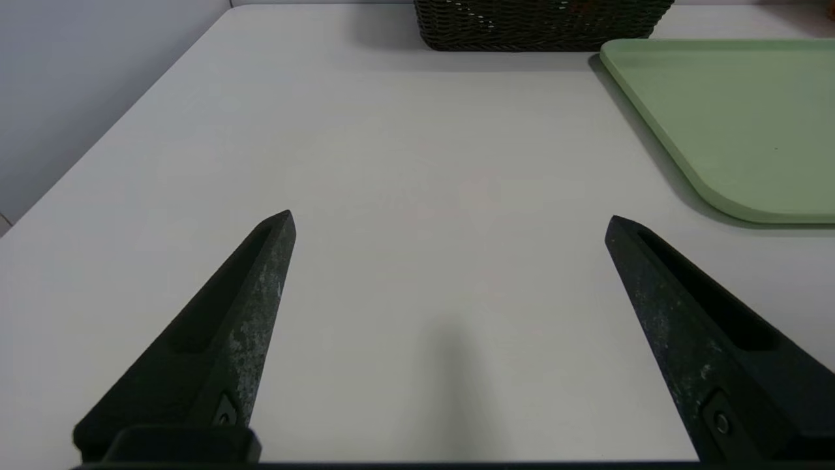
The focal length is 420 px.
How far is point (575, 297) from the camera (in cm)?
21.1
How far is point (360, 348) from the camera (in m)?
0.192
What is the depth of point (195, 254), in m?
0.233
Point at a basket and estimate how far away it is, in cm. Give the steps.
Position in the image: (465, 25)
Edges: (419, 25), (654, 25)
Span in the image = 654 - 419 = 235 px
Real span ≈ 23.3 cm
Distance = focal length × real span / span in the image = 420 × 23.3 / 235 = 41.6 cm
